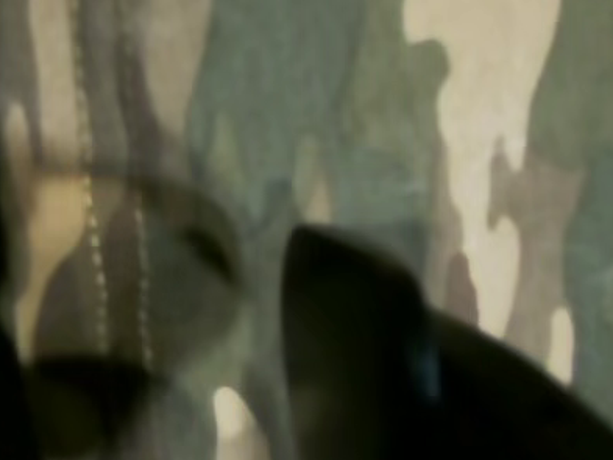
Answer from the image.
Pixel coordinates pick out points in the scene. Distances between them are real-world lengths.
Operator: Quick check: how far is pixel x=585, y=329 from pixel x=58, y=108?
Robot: 96 millimetres
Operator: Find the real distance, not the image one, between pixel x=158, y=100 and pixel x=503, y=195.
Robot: 58 millimetres
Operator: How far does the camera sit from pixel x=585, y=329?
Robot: 155 millimetres
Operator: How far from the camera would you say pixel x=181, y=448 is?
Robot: 120 millimetres
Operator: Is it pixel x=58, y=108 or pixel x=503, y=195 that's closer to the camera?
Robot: pixel x=58, y=108
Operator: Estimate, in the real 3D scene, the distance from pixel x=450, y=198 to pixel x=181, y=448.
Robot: 55 millimetres
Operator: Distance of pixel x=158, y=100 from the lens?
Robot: 111 millimetres
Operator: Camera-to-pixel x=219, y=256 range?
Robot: 119 millimetres
